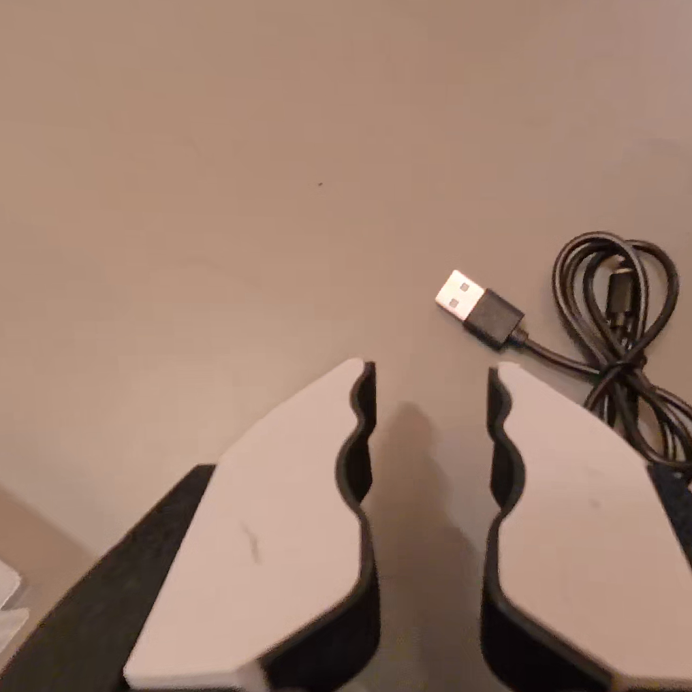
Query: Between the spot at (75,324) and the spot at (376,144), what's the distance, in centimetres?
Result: 11.8 centimetres or so.
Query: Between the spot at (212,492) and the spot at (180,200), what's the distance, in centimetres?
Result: 14.1 centimetres or so.
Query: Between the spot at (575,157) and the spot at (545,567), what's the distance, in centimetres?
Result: 17.0 centimetres or so.
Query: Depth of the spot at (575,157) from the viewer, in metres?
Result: Close to 0.196 metres.
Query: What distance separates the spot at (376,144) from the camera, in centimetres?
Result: About 20.6 centimetres.
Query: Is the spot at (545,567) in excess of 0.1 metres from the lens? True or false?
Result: False
